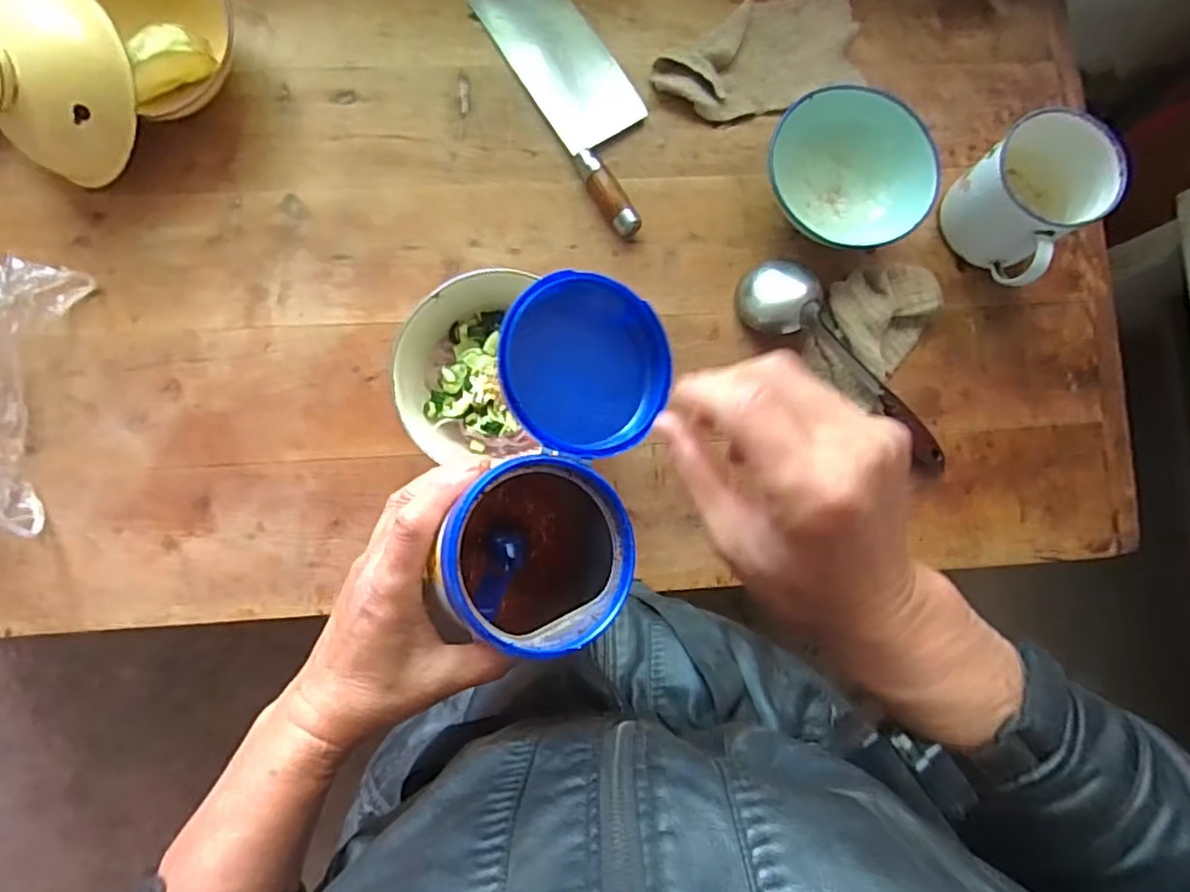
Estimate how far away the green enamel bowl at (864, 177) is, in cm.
71.2
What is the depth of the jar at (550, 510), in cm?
37.9
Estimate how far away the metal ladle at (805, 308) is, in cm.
72.0
